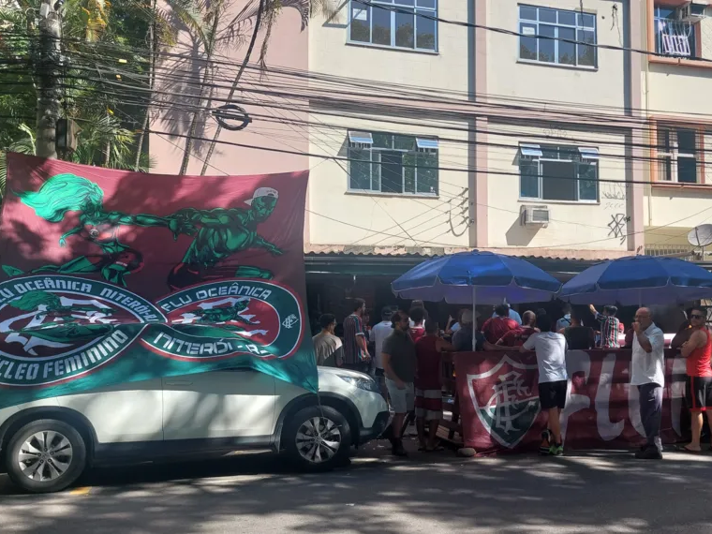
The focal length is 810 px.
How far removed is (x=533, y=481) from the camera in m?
8.04

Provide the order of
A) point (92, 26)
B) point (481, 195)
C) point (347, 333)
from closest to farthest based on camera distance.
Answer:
point (347, 333) → point (92, 26) → point (481, 195)

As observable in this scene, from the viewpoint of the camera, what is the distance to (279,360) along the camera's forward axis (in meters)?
8.28

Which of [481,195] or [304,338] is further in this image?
[481,195]

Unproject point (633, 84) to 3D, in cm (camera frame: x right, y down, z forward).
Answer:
(708, -464, 2049)

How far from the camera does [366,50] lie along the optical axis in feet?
61.7

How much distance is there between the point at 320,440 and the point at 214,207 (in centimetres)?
269

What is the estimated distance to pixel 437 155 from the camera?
19192 mm

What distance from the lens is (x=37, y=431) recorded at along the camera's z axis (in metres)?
7.74

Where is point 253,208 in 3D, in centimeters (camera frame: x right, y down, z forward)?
(-108, -62, 863)

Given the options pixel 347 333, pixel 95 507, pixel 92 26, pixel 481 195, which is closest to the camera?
pixel 95 507

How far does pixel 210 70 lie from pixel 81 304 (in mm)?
10617

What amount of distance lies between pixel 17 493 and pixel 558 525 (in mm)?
5069

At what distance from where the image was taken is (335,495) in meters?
7.48

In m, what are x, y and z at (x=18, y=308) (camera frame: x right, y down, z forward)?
(-3.26, 0.40, 7.99)

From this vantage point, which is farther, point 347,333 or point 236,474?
point 347,333

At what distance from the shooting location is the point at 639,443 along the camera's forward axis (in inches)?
393

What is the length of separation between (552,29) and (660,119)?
3.60 meters

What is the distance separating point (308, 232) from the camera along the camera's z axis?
18380 millimetres

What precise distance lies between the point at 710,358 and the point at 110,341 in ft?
22.7

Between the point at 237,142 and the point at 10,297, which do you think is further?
the point at 237,142

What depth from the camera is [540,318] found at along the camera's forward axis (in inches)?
369

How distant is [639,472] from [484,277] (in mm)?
3053
